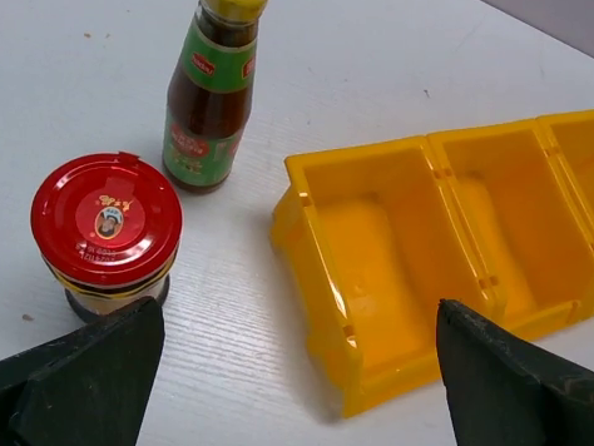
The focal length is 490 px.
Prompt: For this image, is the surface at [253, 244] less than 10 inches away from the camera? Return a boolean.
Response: false

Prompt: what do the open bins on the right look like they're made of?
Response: shiny plastic

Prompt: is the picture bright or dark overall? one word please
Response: bright

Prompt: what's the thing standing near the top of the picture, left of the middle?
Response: it's a dark brown bottle with a green and red label.

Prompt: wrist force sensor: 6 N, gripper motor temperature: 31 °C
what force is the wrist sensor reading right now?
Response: the wrist force sensor reads 6 N.

